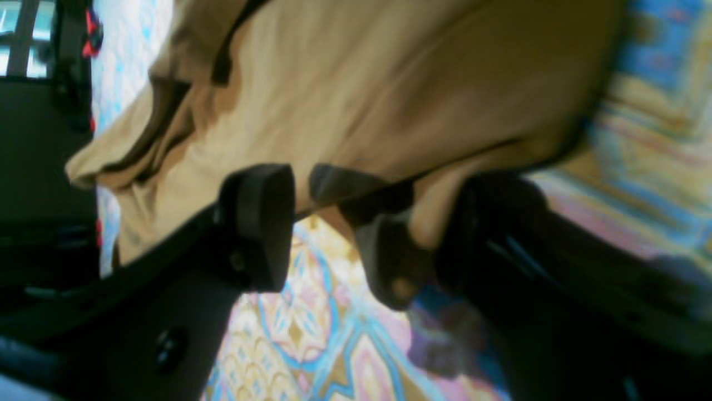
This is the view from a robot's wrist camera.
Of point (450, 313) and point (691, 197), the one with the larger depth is point (450, 313).
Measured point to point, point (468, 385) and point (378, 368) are 4.0 centimeters apart.
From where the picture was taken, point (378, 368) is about 12.8 centimeters away.
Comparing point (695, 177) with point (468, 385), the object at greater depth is point (468, 385).
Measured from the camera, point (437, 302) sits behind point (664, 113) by 3.4 centimeters.
